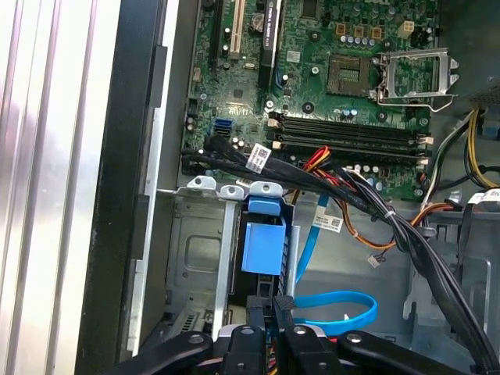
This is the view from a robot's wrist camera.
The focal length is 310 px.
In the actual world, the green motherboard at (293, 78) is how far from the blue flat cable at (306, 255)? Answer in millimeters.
175 mm

